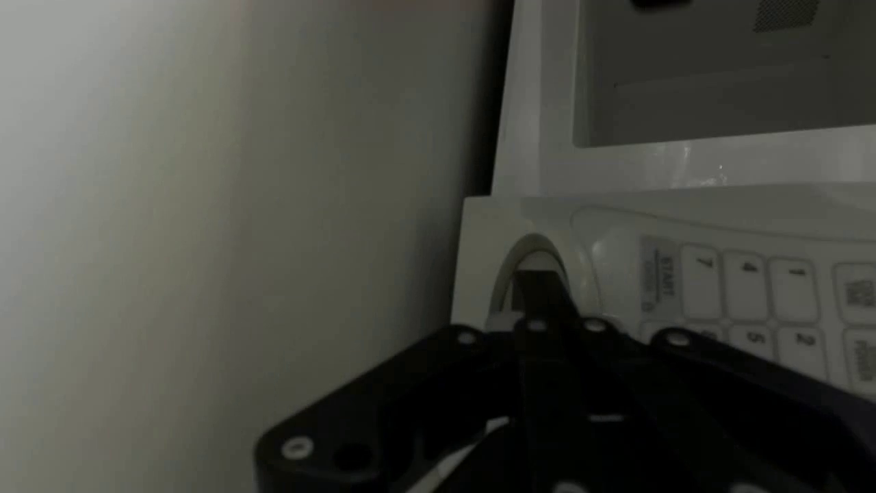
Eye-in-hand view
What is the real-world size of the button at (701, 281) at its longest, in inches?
Probably 0.9 in.
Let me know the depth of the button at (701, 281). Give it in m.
Estimated at 0.160 m.
